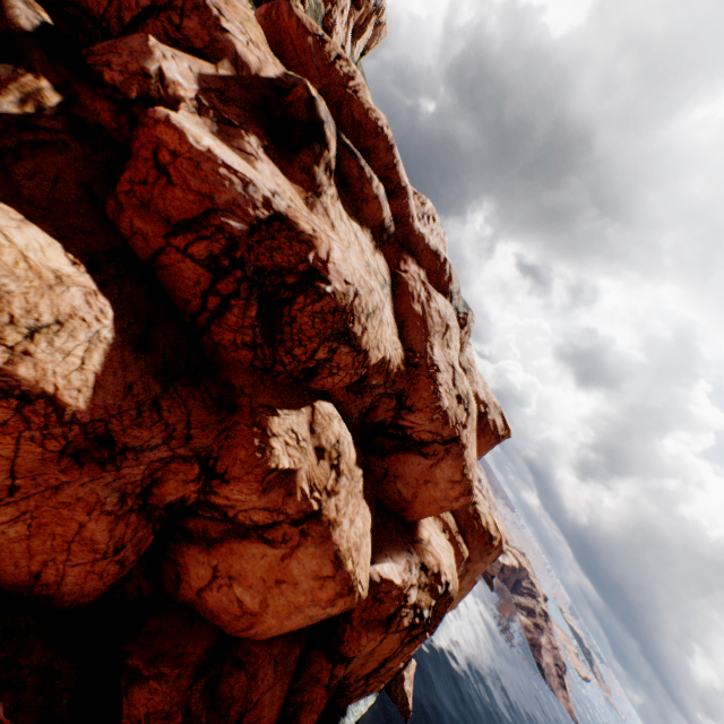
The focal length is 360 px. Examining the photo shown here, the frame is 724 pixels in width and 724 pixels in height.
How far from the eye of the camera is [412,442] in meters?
32.9

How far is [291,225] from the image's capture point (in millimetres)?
20047

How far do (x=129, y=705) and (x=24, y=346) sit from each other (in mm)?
19509

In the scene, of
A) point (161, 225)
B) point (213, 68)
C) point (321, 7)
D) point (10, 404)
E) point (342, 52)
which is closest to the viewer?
point (10, 404)

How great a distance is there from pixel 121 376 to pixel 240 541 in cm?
1255

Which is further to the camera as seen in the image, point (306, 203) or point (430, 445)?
point (430, 445)

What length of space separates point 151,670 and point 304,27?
4594 centimetres

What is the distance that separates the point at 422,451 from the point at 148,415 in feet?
76.0

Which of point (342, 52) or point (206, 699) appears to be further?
point (342, 52)

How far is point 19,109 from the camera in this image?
51.1 feet

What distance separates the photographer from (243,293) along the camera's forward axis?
18422 mm

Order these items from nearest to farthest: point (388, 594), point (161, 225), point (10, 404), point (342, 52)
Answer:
point (10, 404) < point (161, 225) < point (388, 594) < point (342, 52)

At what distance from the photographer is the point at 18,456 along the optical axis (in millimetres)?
13664

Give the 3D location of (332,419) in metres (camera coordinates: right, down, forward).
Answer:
(-2.00, 3.82, 24.20)

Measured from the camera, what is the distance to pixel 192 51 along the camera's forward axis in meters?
22.0

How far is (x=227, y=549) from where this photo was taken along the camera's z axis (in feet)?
71.8

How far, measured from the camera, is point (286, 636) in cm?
2531

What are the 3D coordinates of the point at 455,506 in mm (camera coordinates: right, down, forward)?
(9160, 14157, 35531)

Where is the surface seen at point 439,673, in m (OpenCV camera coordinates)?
(11.97, 48.16, 55.94)

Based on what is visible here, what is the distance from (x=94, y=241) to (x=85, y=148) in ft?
18.1

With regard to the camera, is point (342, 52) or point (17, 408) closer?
point (17, 408)

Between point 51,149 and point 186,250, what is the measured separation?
686 centimetres

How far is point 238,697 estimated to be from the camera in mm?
21938
